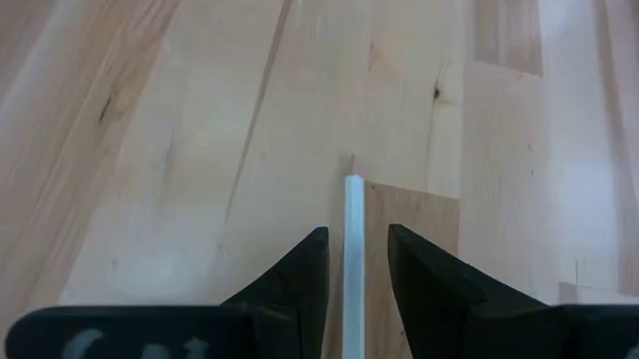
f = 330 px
Depth to the pale pencil at (353, 272), please.
11.7 cm.
How far is the spot at (40, 206) from where the picture was taken?
11.1 cm.
How far back from the lens is the spot at (241, 138)?
12.7 cm.
Which is nearer to the camera, would you say: the spot at (378, 39) or the spot at (423, 205)?
The spot at (423, 205).
Depth estimate for the spot at (505, 171), please.
13.9 cm.
